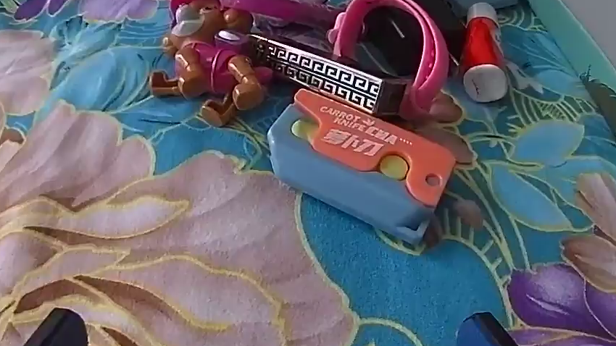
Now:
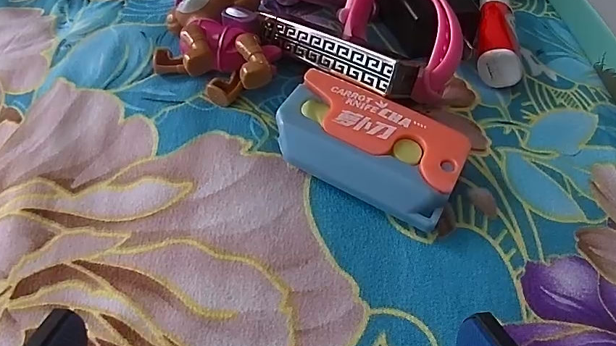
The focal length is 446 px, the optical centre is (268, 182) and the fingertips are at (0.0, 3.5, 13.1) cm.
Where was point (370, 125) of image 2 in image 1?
[357, 143]
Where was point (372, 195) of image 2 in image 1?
[360, 210]
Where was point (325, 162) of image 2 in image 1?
[314, 179]
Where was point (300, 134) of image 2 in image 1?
[290, 152]
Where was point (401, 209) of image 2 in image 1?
[388, 223]
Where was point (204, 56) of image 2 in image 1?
[198, 78]
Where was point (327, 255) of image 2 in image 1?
[318, 269]
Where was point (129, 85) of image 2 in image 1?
[127, 107]
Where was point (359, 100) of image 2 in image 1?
[347, 119]
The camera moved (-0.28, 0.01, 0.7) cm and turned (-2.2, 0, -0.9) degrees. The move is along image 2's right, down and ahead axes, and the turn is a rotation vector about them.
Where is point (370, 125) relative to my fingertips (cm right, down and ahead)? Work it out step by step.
In image 1: (357, 143)
Lens distortion: small
Corrected for the turn = (357, 143) rotated by (2.2, 0, 0.9) degrees = (358, 127)
Shift in x = 358 - 370 = -12 px
Pixels from centre = 358 - 268 = 90 px
Depth = (focal length × move right - pixels from centre × move ahead) / shift = (446 × (-0.28) - 90 × 0.7) / (-12) = (-124.88 - 63) / (-12) = -187.88 / (-12) = 15.7 cm
Right of the camera = (x - centre x) × depth / focal length = (370 - 268) × 15.7 / 446 = 3.6 cm
Down from the camera = (y - centre y) × depth / focal length = (125 - 182) × 15.7 / 446 = -2.0 cm
From the fingertips = (right, down, depth) - fingertips = (3.6, -2.0, 15.7) - (0.0, 3.5, 13.1) = (3.6, -5.5, 2.6) cm
Between the fingers? no
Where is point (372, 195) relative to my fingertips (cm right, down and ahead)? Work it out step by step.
In image 1: (360, 210)
Lens distortion: small
Corrected for the turn = (360, 210) rotated by (2.2, 0, 0.9) degrees = (360, 194)
Shift in x = 360 - 372 = -12 px
Pixels from centre = 360 - 268 = 92 px
Depth = (focal length × move right - pixels from centre × move ahead) / shift = (446 × (-0.28) - 92 × 0.7) / (-12) = (-124.88 - 64.4) / (-12) = -189.28 / (-12) = 15.8 cm
Right of the camera = (x - centre x) × depth / focal length = (372 - 268) × 15.8 / 446 = 3.7 cm
Down from the camera = (y - centre y) × depth / focal length = (195 - 182) × 15.8 / 446 = 0.5 cm
From the fingertips = (right, down, depth) - fingertips = (3.7, 0.5, 15.8) - (0.0, 3.5, 13.1) = (3.7, -3.0, 2.7) cm
Between the fingers? no
